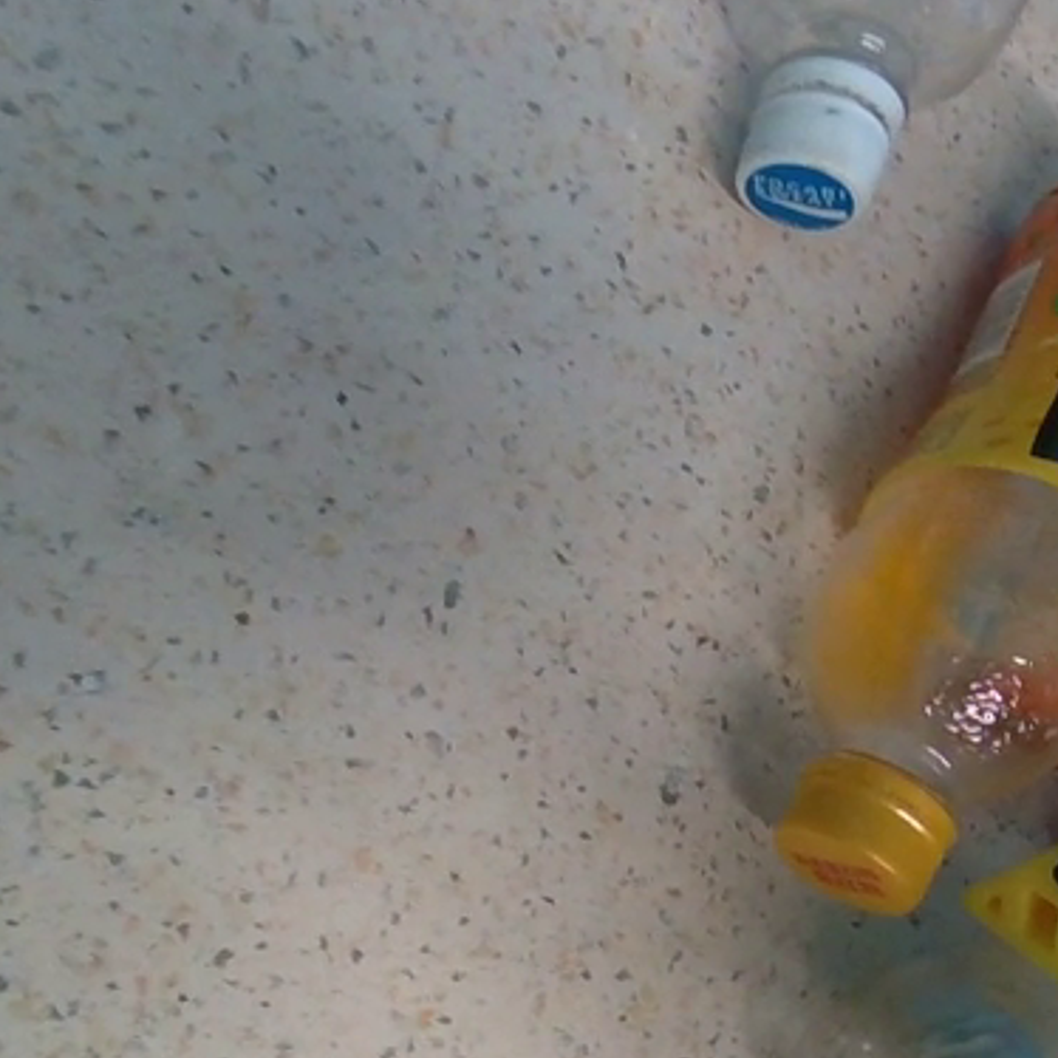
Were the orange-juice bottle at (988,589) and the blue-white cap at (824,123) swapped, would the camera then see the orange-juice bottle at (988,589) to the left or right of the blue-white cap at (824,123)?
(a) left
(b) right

(a)

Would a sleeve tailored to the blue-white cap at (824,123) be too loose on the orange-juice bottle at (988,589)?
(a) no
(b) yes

(a)

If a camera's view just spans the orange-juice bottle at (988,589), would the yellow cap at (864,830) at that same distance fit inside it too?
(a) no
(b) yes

(b)

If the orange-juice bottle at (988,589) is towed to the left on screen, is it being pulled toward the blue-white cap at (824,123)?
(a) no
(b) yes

(b)

